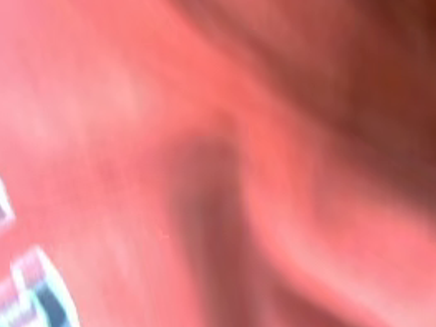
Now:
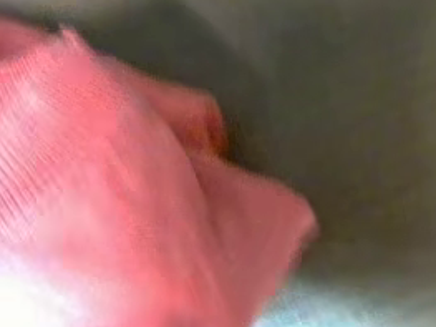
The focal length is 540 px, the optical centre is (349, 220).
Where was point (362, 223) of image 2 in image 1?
out of view
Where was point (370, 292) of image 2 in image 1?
out of view
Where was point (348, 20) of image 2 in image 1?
out of view
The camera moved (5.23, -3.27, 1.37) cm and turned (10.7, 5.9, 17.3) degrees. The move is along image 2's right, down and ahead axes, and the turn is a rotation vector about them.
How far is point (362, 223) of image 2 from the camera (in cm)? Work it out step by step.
Match in image 1: out of view, so can't triangulate
Estimated depth: about 15.1 cm
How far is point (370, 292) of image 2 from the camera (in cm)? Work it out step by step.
Match in image 1: out of view, so can't triangulate
Estimated depth: about 15.2 cm
